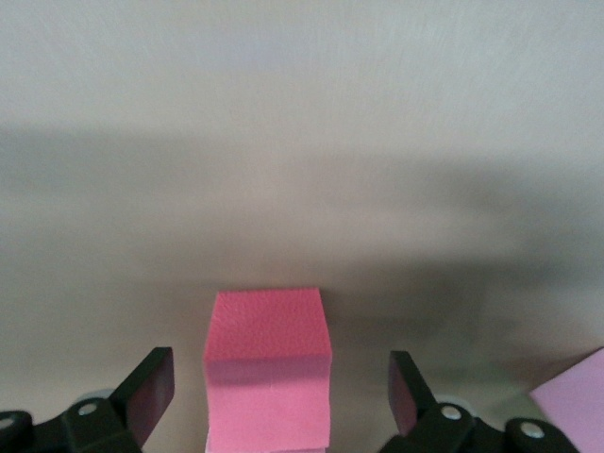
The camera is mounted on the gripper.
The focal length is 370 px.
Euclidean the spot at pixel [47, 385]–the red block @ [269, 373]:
164 mm
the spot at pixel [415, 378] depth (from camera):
126 mm
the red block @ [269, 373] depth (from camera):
159 mm
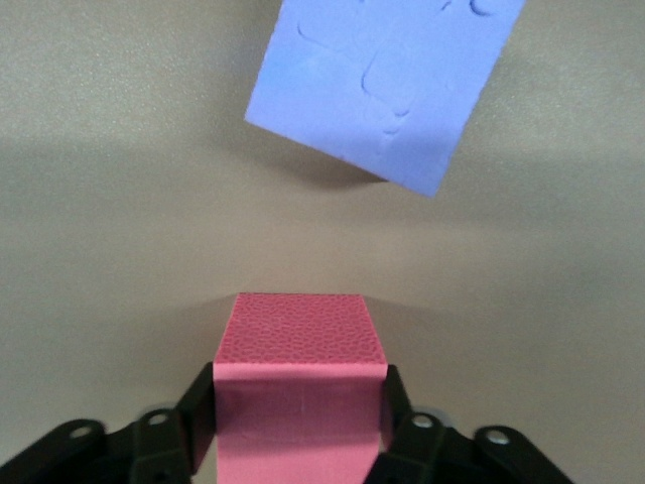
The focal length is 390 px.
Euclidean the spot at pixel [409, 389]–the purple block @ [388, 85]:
156 mm
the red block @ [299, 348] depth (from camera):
139 mm
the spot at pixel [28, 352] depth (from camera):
186 mm
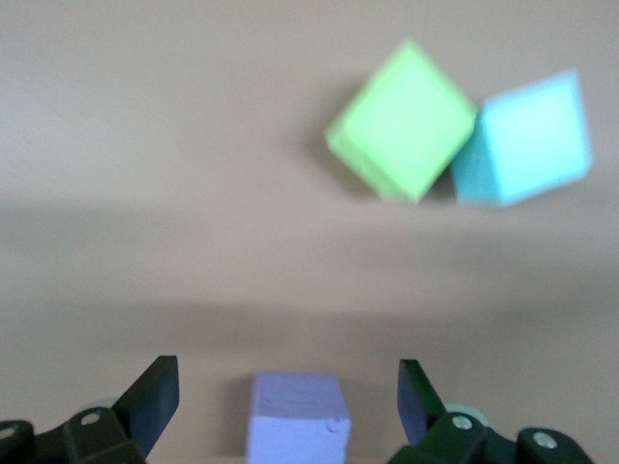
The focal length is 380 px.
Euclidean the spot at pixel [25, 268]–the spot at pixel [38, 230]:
27 mm
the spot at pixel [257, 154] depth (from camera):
256 mm
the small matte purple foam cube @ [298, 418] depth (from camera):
222 mm
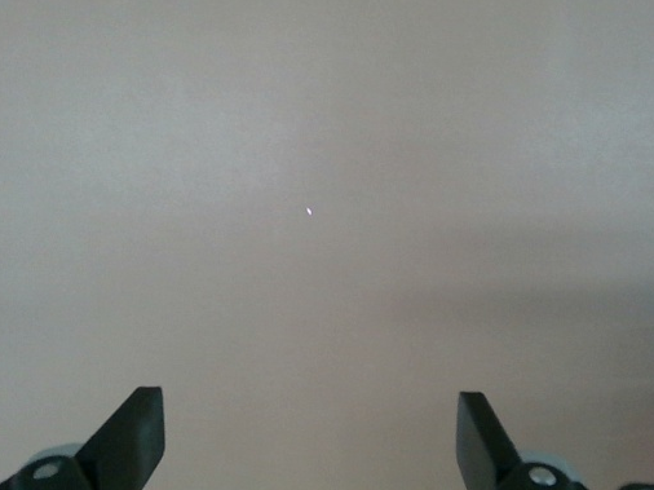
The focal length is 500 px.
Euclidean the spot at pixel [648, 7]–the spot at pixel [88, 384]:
839 mm
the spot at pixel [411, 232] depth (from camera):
619 mm
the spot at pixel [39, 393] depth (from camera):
663 mm
